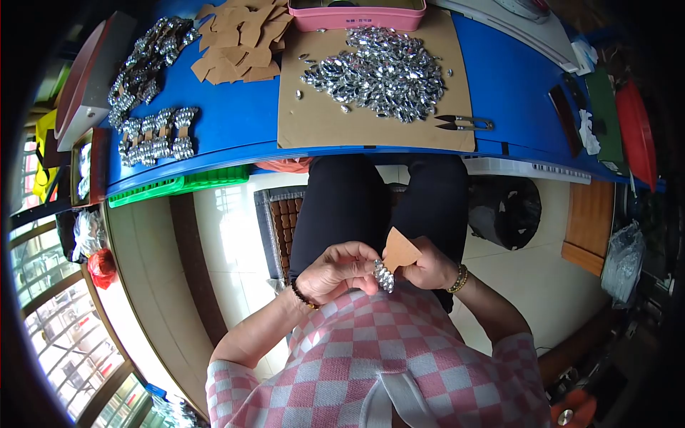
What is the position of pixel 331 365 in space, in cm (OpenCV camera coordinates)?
(-1.3, 13.1, 17.1)

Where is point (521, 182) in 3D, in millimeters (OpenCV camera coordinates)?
(748, -177, 703)

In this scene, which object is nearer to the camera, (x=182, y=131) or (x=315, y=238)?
(x=182, y=131)

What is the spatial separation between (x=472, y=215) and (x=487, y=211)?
0.100m

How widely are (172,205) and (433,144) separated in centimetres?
128.5

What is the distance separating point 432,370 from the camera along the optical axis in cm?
16.6

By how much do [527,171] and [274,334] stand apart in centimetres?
64.7

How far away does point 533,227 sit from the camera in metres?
0.691

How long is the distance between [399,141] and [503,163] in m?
0.463

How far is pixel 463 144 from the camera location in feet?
0.899

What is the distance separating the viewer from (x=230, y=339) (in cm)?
26.0

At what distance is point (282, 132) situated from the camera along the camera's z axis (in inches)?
10.80

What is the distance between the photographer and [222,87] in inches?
10.12

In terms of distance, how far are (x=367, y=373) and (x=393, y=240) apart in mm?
151

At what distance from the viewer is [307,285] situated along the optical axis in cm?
27.3

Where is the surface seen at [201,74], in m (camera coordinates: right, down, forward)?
(-0.243, -0.250, 0.242)

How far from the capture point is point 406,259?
0.244 metres

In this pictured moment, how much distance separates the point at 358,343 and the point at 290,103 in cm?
31.0

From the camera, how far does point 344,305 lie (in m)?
0.312
